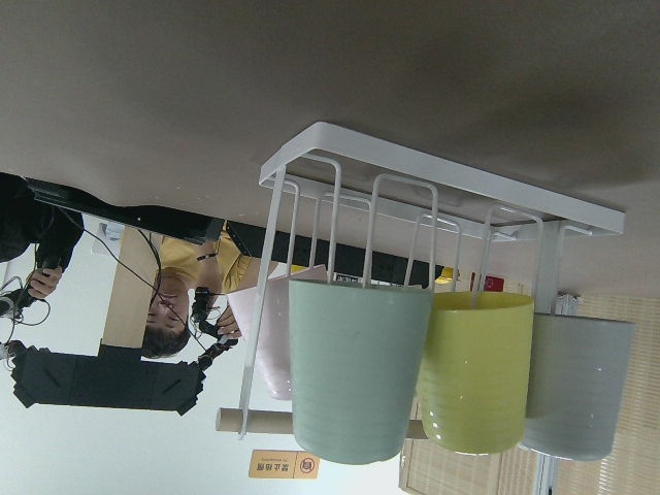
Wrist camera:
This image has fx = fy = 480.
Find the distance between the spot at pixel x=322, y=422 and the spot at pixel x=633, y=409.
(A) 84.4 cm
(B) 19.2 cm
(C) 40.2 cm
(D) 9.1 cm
(A) 84.4 cm

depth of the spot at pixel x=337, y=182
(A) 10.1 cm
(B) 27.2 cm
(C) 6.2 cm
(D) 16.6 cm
(B) 27.2 cm

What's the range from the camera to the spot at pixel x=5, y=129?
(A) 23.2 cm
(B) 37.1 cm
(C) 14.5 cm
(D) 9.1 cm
(B) 37.1 cm

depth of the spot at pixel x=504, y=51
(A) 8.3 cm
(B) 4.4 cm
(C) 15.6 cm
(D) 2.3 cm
(C) 15.6 cm

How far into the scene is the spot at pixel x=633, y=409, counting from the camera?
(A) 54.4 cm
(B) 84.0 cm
(B) 84.0 cm

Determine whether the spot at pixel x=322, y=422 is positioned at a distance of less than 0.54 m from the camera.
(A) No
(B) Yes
(B) Yes

